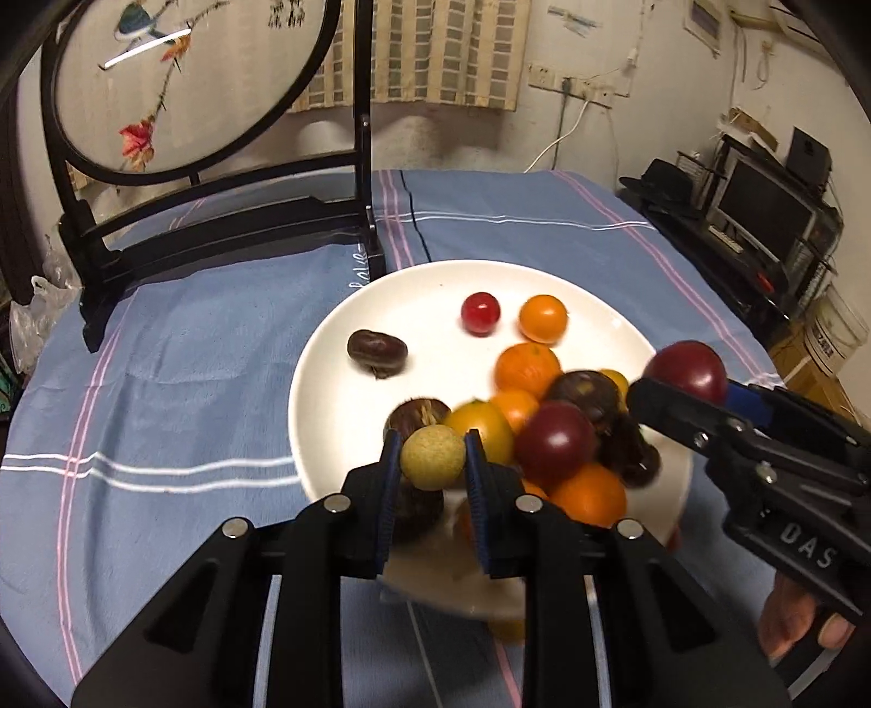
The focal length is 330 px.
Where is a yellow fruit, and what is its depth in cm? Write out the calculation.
Position in the image: (433, 456)
Edges: (432, 425), (432, 491)
Size in pixels = 491 - 425 = 66 px
Physical size ≈ 2.3 cm
Distance from the camera = focal length · physical size / size in pixels = 330 · 2.3 / 66 = 11.5 cm
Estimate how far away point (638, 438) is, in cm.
15.4
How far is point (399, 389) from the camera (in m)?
0.216
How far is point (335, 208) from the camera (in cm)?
30.3
